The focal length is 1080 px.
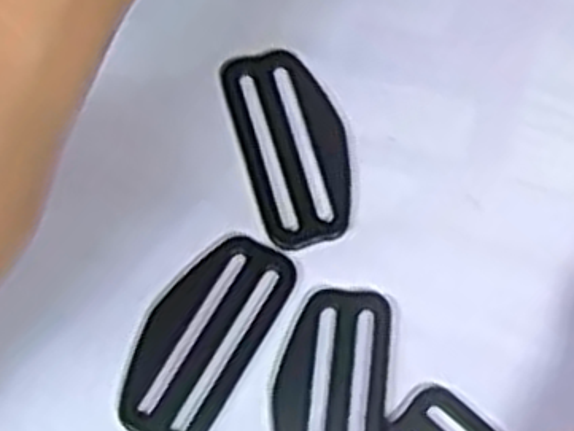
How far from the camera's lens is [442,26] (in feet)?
1.062

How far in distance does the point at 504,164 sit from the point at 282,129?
0.064 metres

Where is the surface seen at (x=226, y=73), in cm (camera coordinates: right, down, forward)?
(-1.7, -4.0, 31.8)

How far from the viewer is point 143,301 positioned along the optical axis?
0.962ft

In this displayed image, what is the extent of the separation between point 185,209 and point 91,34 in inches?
2.67

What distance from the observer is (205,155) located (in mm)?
310

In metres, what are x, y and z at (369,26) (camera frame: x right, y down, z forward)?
(0.025, -0.056, 0.326)

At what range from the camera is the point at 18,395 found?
0.934 feet

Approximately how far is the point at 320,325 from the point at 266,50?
87 millimetres

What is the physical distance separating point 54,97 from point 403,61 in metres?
0.115

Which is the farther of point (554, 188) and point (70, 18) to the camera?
point (554, 188)

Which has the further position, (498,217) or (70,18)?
(498,217)

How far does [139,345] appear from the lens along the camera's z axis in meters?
0.288

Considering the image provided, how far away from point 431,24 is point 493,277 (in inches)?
3.20

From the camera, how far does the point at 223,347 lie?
285 mm

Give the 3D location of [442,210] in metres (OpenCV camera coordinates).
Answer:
(0.043, -0.001, 0.300)

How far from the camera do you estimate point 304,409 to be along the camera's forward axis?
10.97 inches

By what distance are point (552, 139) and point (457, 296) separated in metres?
0.055

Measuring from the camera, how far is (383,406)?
0.910ft

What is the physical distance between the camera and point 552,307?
286 millimetres
